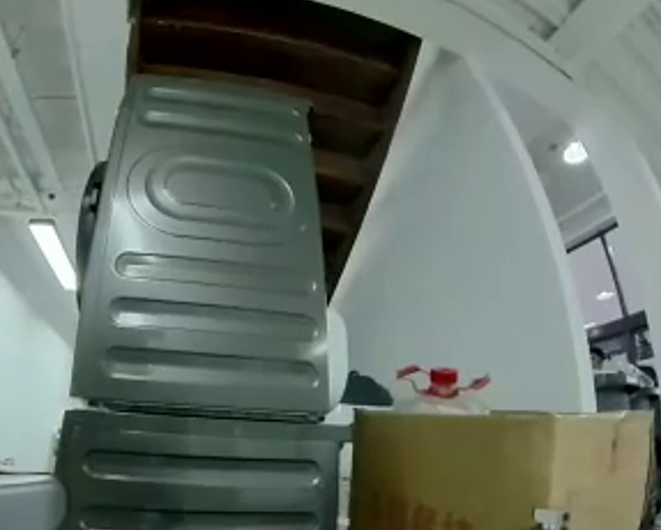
- how far apart point <201, 300> and point <447, 372>
In centimetres, please. Format: JSON
- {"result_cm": 57.7}
- Checking: how far is point <178, 268> from my camera right now in centimetres? Format: JSON
- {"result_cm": 59.7}
- Where along the depth axis is point <394, 362>, counting from the camera in centimetres? Format: JSON
- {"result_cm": 162.3}
- need distance point <390, 510> to point <394, 362>
In centimetres, please. Format: JSON
- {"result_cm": 95.2}
- i need the depth for point <390, 510>
In centimetres, please. Format: JSON
- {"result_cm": 68.6}
- In three-dimensional space, how far apart are point <178, 268> and point <289, 337> in centimetres? Format: JSON
- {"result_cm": 24.2}
